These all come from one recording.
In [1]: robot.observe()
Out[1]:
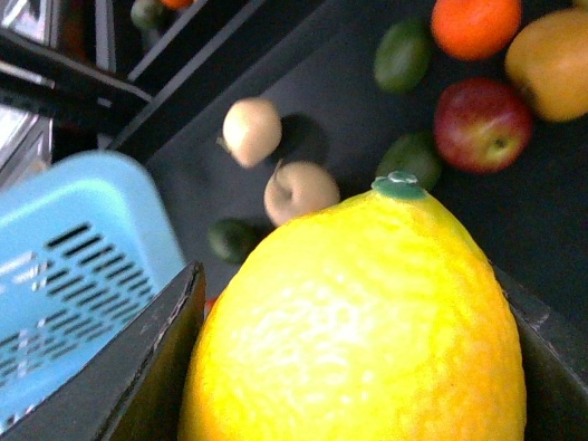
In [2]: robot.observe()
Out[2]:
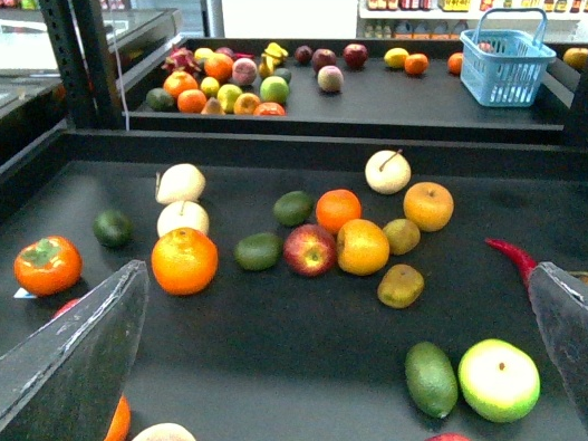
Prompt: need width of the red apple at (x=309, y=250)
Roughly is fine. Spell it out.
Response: Eight centimetres.

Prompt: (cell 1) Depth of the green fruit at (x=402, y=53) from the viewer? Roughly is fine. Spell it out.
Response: Forty-six centimetres.

